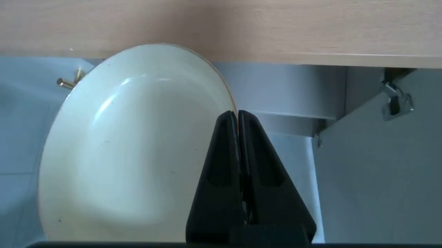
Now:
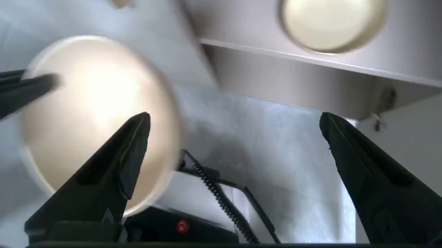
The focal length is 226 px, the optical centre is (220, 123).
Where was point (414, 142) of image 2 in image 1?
[333, 156]
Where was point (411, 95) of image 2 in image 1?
[330, 122]
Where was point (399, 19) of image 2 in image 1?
[300, 81]
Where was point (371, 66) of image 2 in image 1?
[288, 112]
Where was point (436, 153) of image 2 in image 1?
[340, 164]
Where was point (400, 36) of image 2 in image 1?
[302, 91]
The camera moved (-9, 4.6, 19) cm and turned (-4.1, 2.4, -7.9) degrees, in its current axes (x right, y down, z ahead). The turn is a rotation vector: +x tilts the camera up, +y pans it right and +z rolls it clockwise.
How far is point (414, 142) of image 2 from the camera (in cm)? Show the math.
In image 1: (333, 156)
Lens distortion: small
Without the rotation = (333, 156) rotated by (4.1, -2.4, 7.9) degrees = (316, 153)
Shift in x = 316 - 414 = -98 px
Pixels from centre = 316 - 220 = 96 px
Depth = (focal length * move right - pixels from centre * move ahead) / shift = (226 * (-9) - 96 * 19) / (-98) = (-2034 - 1824) / (-98) = -3858 / (-98) = 39.4 cm
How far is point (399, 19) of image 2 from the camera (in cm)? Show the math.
In image 1: (300, 81)
Lens distortion: small
Without the rotation = (300, 81) rotated by (4.1, -2.4, 7.9) degrees = (297, 76)
Shift in x = 297 - 399 = -102 px
Pixels from centre = 297 - 220 = 77 px
Depth = (focal length * move right - pixels from centre * move ahead) / shift = (226 * (-9) - 77 * 19) / (-102) = (-2034 - 1463) / (-102) = -3497 / (-102) = 34.3 cm
